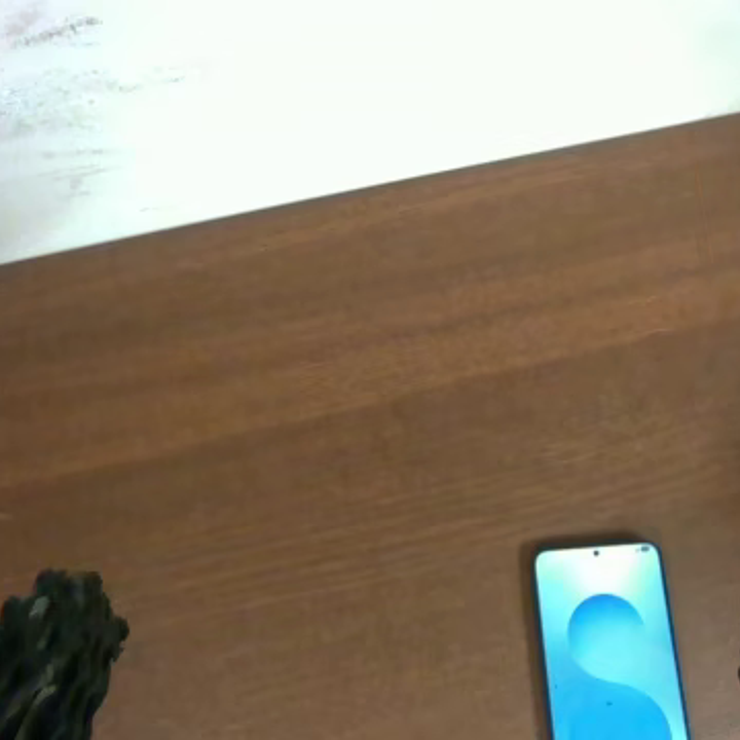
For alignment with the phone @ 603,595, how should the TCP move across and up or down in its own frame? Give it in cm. right by 9.7, down by 21.0
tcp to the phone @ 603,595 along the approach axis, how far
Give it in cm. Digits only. 21.4
